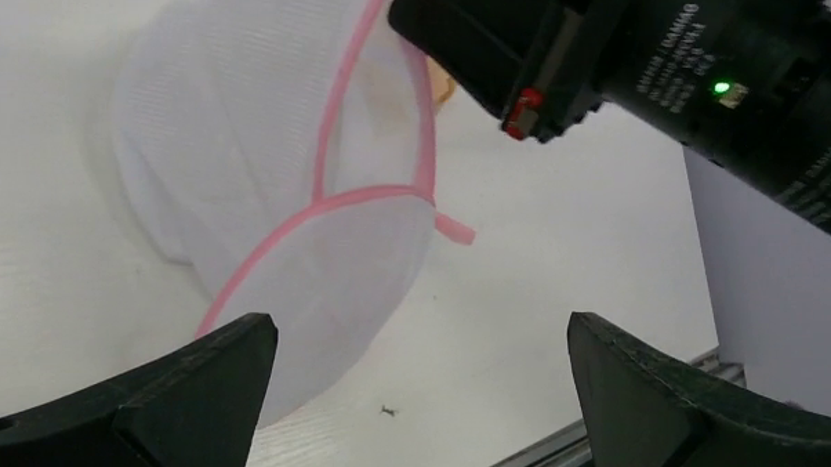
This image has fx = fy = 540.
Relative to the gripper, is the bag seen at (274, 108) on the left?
yes
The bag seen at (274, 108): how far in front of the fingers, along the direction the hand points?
I'd say 0.115 meters.
